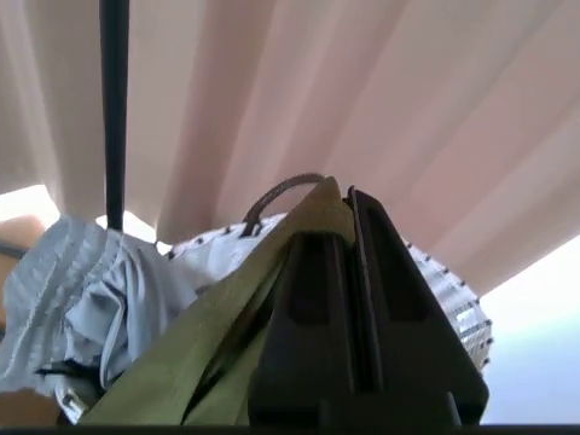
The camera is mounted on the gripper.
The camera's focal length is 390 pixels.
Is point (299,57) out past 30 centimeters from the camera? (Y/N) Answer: Y.
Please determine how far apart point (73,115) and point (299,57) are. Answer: 39.9 centimeters.
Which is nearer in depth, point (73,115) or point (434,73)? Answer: Point (434,73).
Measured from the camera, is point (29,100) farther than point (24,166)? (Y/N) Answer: N.
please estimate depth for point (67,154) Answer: 76.8 centimeters.
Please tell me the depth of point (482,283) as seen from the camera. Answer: 82.1 centimeters.
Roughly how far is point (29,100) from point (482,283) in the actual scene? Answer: 91.8 centimeters.
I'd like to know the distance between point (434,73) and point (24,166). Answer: 75.6 centimeters.
